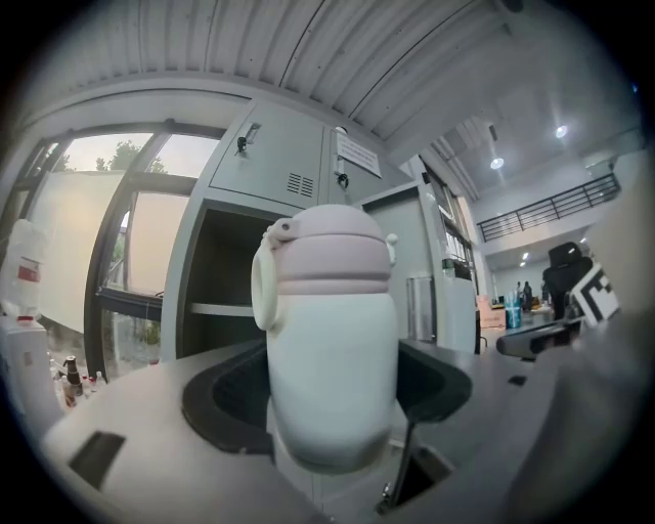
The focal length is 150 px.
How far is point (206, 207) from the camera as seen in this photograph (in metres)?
0.27

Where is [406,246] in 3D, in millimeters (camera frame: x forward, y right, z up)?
(216, 115, 27)

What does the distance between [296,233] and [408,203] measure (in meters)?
0.23

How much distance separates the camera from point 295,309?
0.200 feet

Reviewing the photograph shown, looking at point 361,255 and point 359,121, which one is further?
point 359,121

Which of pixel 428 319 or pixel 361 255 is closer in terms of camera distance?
pixel 361 255

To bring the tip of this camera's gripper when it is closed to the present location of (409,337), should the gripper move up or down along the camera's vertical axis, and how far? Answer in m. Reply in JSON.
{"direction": "down", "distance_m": 0.045}

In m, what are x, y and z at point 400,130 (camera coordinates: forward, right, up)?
(1.244, 0.748, 1.418)

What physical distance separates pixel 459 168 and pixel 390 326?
5807mm

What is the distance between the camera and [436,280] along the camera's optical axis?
0.18 meters

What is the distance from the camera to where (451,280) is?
2.026 feet

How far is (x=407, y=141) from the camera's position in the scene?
3.911 feet

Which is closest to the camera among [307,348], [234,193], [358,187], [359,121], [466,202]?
[307,348]

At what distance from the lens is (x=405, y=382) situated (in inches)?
2.47

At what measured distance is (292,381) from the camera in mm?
56

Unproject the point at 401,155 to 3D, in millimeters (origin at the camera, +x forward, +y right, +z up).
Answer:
(1362, 767, 1170)

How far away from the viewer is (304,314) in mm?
59

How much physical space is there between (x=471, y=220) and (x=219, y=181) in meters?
6.26

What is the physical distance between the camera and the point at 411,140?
1168 mm

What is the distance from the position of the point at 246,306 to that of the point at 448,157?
217.94 inches

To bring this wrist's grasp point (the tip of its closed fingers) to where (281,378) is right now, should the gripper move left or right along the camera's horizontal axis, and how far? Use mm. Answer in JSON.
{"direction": "left", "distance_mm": 30}

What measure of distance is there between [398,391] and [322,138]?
652 millimetres

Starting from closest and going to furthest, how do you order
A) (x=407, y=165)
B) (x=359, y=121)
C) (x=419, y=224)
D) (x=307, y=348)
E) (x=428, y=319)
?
1. (x=307, y=348)
2. (x=428, y=319)
3. (x=419, y=224)
4. (x=359, y=121)
5. (x=407, y=165)

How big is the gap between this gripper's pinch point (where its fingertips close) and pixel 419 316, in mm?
133

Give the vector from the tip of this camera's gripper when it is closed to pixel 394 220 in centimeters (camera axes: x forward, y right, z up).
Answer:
(12.8, 9.8, 12.6)

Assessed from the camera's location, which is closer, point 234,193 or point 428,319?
point 428,319

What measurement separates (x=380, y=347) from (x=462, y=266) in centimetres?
250.9
